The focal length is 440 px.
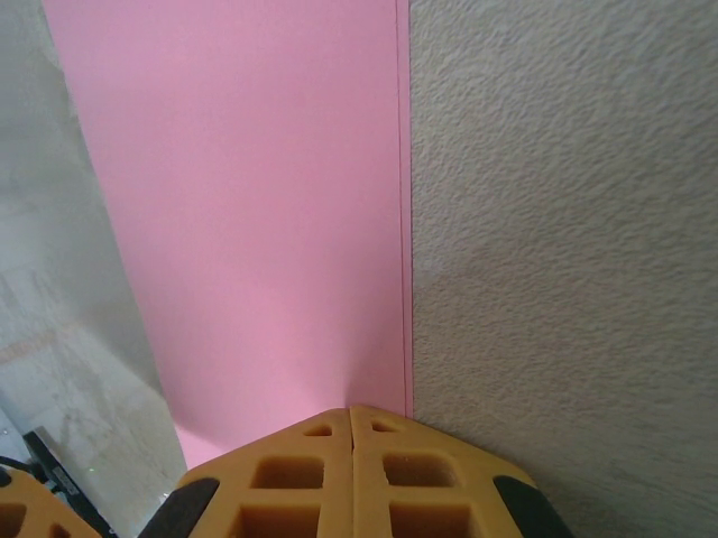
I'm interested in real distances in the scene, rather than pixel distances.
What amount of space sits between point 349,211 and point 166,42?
5.0 centimetres

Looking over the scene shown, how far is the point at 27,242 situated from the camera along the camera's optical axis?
0.201 meters

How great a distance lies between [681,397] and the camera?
0.166 ft

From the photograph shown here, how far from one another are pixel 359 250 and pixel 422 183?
17 mm

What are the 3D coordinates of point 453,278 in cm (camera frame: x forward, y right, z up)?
(6.4, 1.4, -0.2)

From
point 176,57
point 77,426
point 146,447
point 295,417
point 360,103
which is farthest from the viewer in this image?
point 77,426

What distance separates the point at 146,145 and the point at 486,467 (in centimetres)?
9.7

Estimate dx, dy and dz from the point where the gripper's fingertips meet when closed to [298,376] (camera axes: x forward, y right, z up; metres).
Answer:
(0.005, -0.014, 0.009)

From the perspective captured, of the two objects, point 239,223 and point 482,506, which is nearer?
point 482,506

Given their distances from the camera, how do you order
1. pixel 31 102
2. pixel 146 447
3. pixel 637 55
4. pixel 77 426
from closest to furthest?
1. pixel 637 55
2. pixel 31 102
3. pixel 146 447
4. pixel 77 426

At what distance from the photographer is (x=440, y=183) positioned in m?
0.059

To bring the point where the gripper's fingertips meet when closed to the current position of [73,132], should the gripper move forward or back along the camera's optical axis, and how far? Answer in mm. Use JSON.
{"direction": "forward", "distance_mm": 31}

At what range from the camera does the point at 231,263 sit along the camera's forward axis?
0.098 m

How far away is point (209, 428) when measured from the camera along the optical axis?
146 mm

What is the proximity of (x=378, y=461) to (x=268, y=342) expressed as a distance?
42mm

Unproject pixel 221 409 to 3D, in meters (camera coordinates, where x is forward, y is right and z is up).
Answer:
(0.133, -0.041, -0.043)

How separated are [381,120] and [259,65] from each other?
0.082 ft

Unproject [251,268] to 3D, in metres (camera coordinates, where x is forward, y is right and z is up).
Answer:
(0.094, -0.022, 0.000)

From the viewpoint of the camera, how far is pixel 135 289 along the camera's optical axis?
140 mm

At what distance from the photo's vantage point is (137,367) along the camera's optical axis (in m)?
0.170

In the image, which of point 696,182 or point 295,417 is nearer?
point 696,182

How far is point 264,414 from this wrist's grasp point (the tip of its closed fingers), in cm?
3.4

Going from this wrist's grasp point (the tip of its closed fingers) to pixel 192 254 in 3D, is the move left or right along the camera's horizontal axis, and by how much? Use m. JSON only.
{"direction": "left", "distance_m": 0.041}

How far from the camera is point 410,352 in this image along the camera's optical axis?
0.247 ft

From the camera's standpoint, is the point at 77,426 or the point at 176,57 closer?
the point at 176,57

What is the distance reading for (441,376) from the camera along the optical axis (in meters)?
0.073

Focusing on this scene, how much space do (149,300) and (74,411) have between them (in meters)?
0.214
